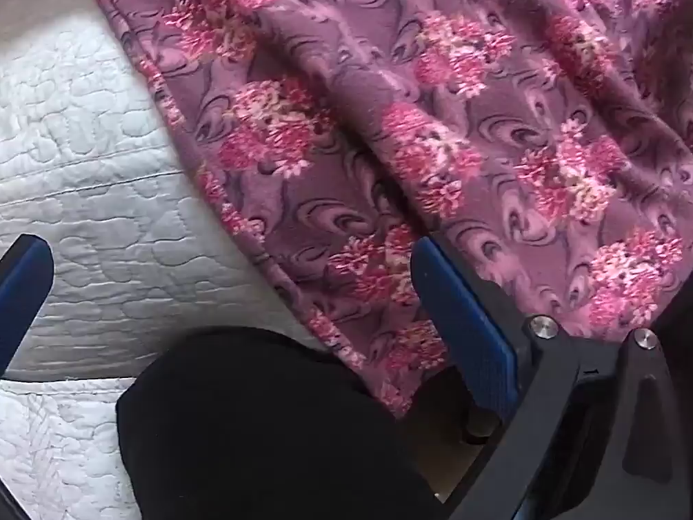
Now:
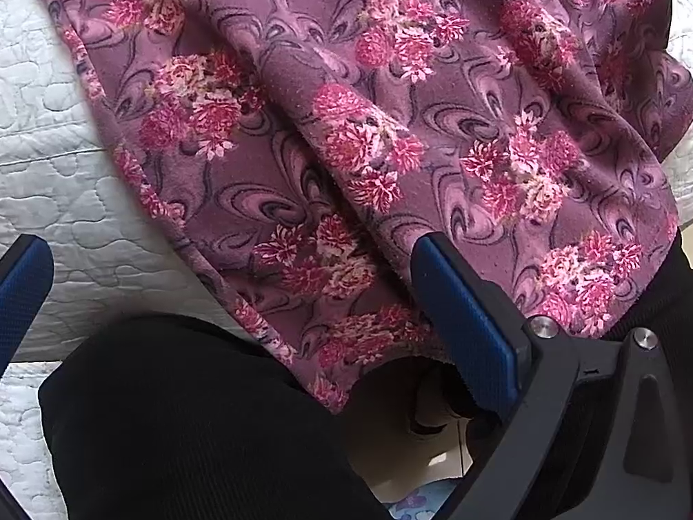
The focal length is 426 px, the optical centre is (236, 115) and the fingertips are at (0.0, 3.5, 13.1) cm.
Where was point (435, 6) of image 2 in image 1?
[483, 25]
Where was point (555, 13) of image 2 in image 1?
[593, 23]
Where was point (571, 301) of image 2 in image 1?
[620, 294]
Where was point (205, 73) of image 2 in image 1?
[279, 97]
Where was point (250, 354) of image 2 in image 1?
[316, 361]
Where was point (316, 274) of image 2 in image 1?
[385, 282]
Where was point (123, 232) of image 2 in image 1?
[203, 249]
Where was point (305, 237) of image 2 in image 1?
[376, 247]
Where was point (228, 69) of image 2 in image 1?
[300, 92]
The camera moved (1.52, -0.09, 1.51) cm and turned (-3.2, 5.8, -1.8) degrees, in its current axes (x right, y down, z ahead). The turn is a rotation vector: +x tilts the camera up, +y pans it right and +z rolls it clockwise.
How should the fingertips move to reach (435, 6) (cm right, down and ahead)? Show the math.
Match in image 1: (483, 25)
Lens distortion: too large to triangulate
Depth: about 21.5 cm
Right of the camera: about 11.1 cm
Down from the camera: about -6.1 cm
From the fingertips = (right, down, depth) - fingertips = (11.1, -6.1, 21.5) - (0.0, 3.5, 13.1) = (11.1, -9.6, 8.4) cm
Would closing now pinch that exact spot? no
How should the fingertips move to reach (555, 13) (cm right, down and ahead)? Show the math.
Match in image 1: (593, 23)
Lens distortion: too large to triangulate
Depth: about 20.2 cm
Right of the camera: about 19.6 cm
Down from the camera: about -6.3 cm
From the fingertips = (right, down, depth) - fingertips = (19.6, -6.3, 20.2) - (0.0, 3.5, 13.1) = (19.6, -9.8, 7.1) cm
Would closing now pinch that exact spot? no
